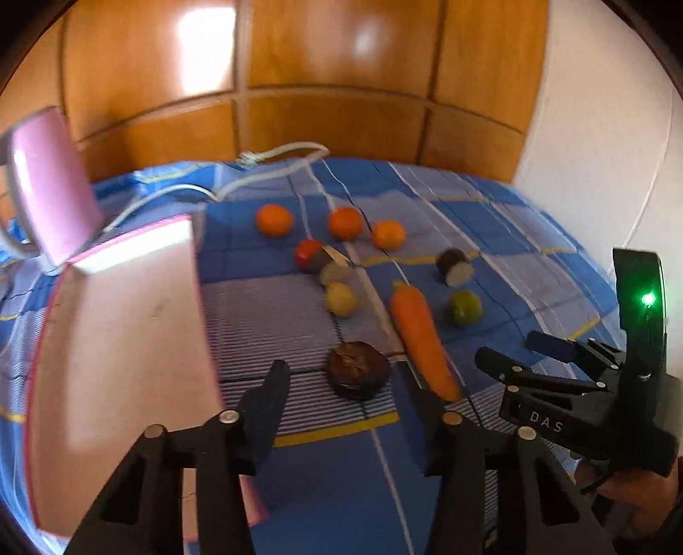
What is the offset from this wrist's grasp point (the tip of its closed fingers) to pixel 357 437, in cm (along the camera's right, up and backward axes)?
(1.2, -5.1, -1.5)

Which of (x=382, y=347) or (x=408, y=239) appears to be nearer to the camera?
(x=382, y=347)

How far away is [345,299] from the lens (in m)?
0.207

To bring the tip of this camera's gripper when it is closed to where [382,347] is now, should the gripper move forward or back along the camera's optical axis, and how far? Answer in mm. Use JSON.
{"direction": "forward", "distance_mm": 66}

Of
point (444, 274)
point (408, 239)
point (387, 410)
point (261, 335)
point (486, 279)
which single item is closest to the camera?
point (387, 410)

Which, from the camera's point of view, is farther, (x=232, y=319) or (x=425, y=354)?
(x=232, y=319)

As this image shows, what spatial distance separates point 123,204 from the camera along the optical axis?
1.114 feet

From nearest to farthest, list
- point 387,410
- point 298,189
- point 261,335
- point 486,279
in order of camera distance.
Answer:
point 387,410 < point 261,335 < point 486,279 < point 298,189

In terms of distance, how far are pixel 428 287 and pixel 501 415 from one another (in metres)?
0.154

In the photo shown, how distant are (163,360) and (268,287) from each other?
113 mm

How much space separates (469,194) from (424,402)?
491 mm

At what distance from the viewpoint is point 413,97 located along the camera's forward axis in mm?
416

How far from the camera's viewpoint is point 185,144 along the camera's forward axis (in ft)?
1.202

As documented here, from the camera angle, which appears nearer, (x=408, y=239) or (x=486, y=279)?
(x=486, y=279)

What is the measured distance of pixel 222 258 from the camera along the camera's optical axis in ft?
0.835

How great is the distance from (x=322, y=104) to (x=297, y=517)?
1.848 feet

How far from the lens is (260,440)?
0.072 m

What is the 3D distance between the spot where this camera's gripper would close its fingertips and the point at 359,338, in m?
0.072

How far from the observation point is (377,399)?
16.5 centimetres

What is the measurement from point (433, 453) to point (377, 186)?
407mm

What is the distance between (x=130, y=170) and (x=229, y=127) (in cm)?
22.1

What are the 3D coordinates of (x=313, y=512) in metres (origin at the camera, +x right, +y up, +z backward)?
(-0.014, -0.120, -0.110)

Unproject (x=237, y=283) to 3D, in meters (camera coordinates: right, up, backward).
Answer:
(-0.094, 0.013, -0.232)

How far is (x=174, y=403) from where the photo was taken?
0.142 m

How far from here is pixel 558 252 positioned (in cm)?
35.8

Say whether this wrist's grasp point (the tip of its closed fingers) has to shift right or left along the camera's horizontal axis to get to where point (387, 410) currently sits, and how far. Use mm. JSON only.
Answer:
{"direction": "right", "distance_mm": 32}

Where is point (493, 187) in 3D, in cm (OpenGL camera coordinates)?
(37.5, 26.7, -51.7)
